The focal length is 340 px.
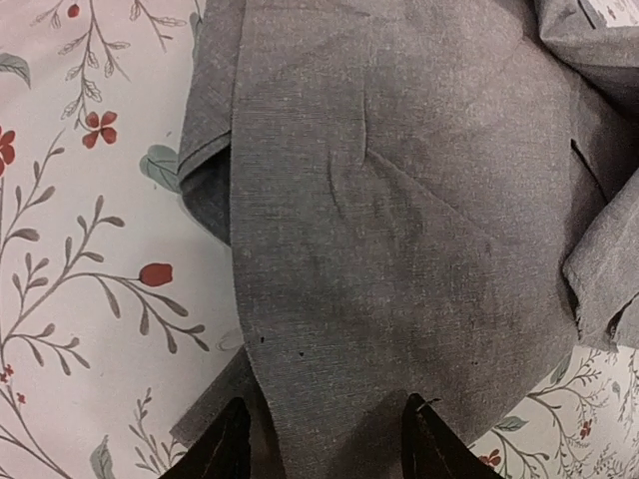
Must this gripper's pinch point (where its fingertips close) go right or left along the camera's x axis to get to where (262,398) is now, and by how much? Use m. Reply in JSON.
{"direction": "left", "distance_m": 0.021}

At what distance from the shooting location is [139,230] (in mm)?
97

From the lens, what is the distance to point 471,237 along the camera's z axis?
3.92 inches

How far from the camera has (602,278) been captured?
0.334 ft

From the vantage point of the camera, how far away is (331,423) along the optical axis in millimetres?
87

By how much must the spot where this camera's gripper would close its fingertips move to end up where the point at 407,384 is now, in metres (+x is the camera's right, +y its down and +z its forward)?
(0.025, -0.008, 0.001)

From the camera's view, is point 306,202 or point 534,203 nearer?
point 306,202

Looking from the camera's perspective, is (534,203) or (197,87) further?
(534,203)

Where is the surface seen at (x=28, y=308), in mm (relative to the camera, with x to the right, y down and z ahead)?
(-100, 24, 84)

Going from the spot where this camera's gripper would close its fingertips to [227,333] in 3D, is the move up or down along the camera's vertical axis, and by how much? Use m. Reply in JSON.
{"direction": "up", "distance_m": 0.022}

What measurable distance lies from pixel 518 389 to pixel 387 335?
0.190 feet

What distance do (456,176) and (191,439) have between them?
124 millimetres

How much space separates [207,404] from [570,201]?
165mm

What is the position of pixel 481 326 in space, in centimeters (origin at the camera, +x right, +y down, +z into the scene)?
(5.1, 2.8, 9.8)

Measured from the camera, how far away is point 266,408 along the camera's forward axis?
0.324 feet

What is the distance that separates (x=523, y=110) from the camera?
0.378 feet

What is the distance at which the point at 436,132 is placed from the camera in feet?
0.324

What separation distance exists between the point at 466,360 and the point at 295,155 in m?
0.082

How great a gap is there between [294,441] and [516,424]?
0.375 ft

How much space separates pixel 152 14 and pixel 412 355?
0.153 m

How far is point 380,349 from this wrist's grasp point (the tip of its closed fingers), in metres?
0.025

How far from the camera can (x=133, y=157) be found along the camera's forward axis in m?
0.097

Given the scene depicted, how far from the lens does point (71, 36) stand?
0.092m

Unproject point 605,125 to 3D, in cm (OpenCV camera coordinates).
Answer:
(17.0, -6.7, 14.6)
